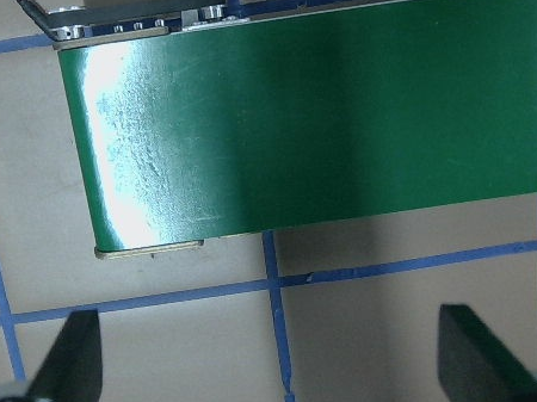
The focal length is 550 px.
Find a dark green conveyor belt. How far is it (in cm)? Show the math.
Position in the image: (452, 98)
Edge pixels: (329, 12), (357, 216)
Span in the image = sqrt((357 - 329)^2 + (216 - 12)^2) = 206 px
Real span: about 14.7 cm
Depth = focal length * real span / span in the image = 550 * 14.7 / 206 = 39.2 cm
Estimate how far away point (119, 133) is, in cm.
38.8
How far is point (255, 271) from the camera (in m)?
0.486
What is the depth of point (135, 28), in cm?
38.1
